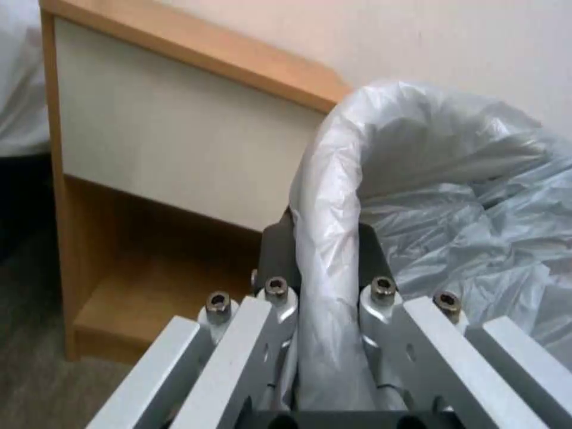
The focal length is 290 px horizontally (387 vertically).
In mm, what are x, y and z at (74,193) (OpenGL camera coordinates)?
(-304, 22, -414)

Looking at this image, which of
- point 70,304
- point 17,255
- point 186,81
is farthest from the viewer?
point 17,255

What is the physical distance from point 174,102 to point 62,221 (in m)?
0.219

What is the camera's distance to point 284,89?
0.333m

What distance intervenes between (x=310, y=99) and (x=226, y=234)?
19.37 inches

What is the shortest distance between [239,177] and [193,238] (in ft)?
1.293

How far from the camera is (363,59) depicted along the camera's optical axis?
0.650 m

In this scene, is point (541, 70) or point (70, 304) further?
point (541, 70)

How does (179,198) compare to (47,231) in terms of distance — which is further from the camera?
(47,231)

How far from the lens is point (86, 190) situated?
0.443 m

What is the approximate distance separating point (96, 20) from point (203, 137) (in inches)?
5.58

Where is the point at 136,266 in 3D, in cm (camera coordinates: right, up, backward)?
(-31.7, -8.2, -61.3)

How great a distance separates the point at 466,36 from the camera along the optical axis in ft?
2.091

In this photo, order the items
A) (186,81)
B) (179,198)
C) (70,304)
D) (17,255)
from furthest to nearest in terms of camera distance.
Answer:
(17,255) → (70,304) → (179,198) → (186,81)

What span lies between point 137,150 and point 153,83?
0.233 ft

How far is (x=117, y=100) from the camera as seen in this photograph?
349 millimetres

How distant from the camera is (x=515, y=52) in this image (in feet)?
2.139

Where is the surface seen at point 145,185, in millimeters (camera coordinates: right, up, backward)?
(-190, 29, -392)

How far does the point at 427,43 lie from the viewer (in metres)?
0.641

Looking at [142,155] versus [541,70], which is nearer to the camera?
[142,155]

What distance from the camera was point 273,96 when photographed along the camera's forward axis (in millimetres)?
349

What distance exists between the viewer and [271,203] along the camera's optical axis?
40.5 centimetres

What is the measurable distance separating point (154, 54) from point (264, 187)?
177 mm
